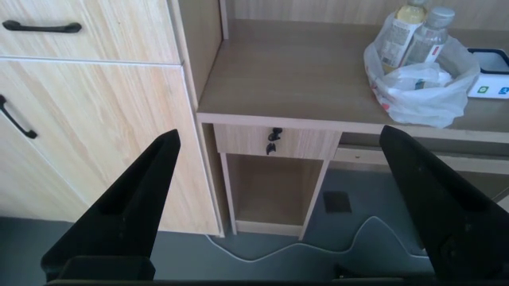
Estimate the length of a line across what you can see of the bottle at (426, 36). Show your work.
True span ≈ 5.5 cm
Edge pixels: (416, 32), (443, 45)
Apparent span = √((443 - 416)² + (45 - 32)²) = 30 px
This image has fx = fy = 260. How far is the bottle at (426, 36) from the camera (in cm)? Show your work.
Distance from the camera = focal length × true span / apparent span = 260 × 5.5 / 30 = 47.7 cm
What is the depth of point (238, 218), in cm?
100.0
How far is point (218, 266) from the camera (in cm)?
99.6
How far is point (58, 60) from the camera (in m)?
0.475
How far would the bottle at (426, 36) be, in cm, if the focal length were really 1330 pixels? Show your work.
Distance from the camera = focal length × true span / apparent span = 1330 × 5.5 / 30 = 243.8 cm
